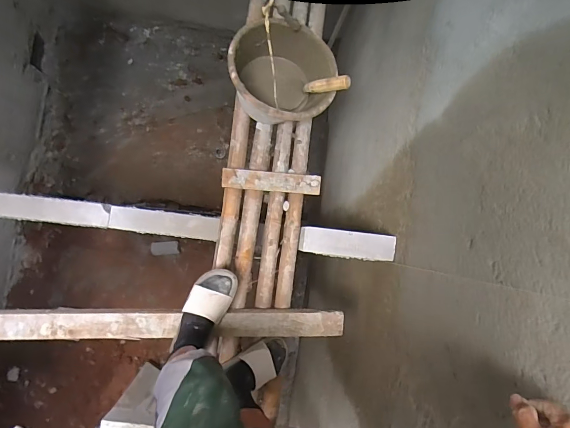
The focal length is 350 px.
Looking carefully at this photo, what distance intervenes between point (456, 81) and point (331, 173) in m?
1.369

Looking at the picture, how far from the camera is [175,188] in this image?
266.5cm

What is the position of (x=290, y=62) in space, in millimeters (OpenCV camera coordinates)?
(16, -423, 979)

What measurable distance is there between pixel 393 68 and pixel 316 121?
4.383 feet

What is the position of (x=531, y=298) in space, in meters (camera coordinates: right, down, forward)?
(0.364, 0.124, 0.518)

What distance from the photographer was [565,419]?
0.390m

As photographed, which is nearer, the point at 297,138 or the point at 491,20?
the point at 491,20

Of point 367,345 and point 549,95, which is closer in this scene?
point 549,95

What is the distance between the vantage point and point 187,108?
8.948ft

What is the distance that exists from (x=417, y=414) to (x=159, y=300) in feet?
7.267

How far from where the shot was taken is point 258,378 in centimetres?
97.2

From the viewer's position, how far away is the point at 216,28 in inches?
101.15

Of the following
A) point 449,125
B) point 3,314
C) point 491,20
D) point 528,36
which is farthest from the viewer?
point 3,314

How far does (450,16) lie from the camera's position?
2.896 ft

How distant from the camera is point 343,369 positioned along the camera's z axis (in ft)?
4.515

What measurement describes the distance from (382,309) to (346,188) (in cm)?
79.8

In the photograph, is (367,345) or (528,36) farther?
(367,345)

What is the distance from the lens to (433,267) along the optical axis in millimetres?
808

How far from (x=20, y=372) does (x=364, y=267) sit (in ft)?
7.461

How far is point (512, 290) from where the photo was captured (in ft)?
1.821

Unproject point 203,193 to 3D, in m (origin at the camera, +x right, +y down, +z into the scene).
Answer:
(-0.623, -0.156, 2.669)

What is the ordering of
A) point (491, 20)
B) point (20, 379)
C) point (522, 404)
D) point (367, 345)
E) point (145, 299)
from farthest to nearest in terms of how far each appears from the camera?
point (145, 299) > point (20, 379) > point (367, 345) > point (491, 20) > point (522, 404)

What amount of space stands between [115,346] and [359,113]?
7.189ft
